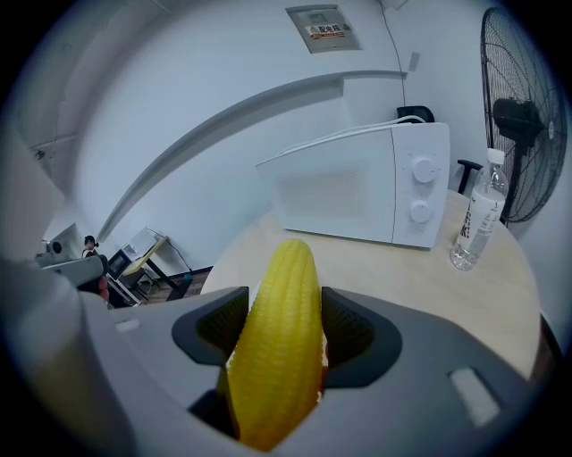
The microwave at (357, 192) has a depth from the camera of 10 in.
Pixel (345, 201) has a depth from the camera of 11 in.
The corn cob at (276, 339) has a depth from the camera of 2 in.
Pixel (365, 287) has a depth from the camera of 9 in.
